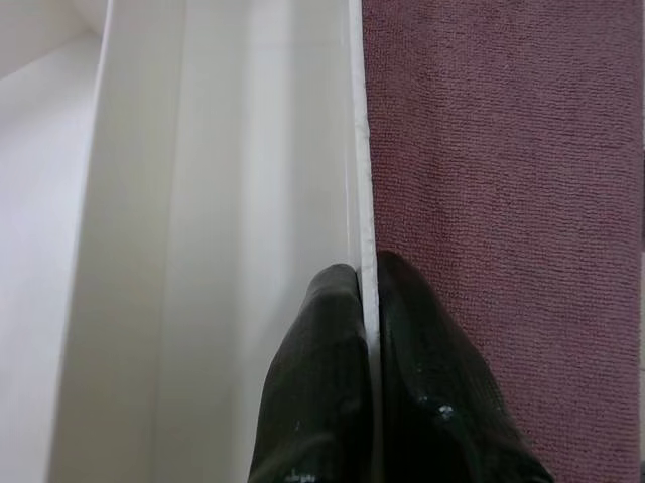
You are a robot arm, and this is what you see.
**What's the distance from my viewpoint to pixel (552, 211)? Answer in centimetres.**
Around 12.8 centimetres.

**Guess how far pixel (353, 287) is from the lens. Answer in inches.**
Around 3.1 inches.

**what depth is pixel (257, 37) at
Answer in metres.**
Around 0.159 metres.

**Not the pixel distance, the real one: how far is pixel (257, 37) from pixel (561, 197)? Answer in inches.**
Around 4.9 inches.

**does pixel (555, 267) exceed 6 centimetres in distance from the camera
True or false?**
True.

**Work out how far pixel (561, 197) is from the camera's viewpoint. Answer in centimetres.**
Around 12.9 centimetres.

